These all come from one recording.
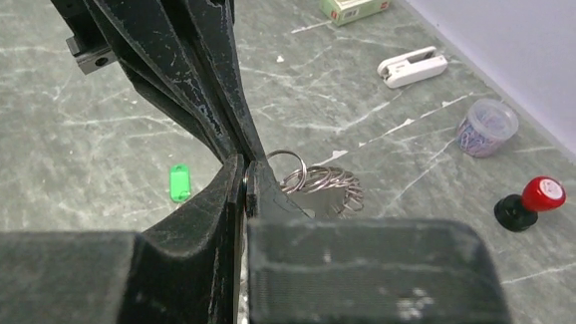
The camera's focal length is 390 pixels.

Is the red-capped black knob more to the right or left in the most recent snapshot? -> right
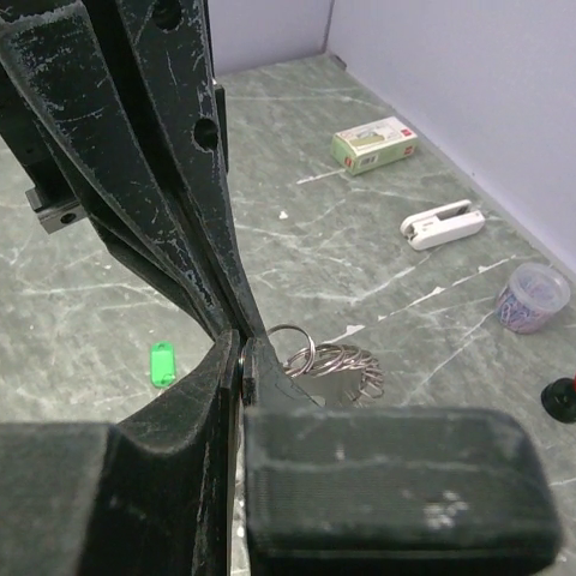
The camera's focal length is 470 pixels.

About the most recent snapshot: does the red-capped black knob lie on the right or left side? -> right
